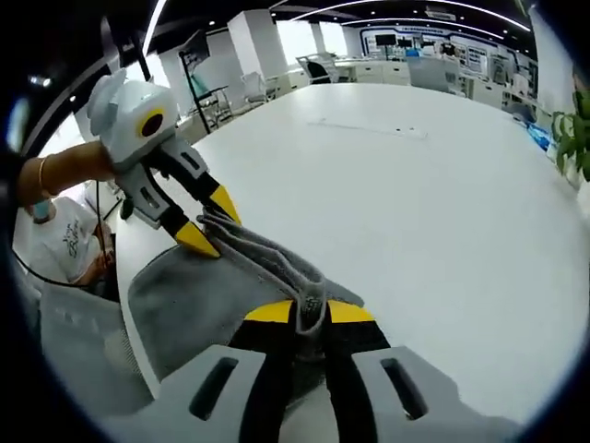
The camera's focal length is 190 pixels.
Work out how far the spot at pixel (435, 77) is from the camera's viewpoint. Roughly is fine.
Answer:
Around 1329 millimetres.
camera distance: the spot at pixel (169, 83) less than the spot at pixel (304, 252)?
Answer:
No.
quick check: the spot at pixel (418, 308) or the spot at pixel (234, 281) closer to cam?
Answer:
The spot at pixel (418, 308) is closer.
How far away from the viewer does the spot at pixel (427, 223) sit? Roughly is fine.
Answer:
I'd estimate 183 millimetres.
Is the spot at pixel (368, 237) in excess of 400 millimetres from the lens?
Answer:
No.
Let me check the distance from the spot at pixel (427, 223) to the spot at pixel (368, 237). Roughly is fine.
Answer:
~71 millimetres
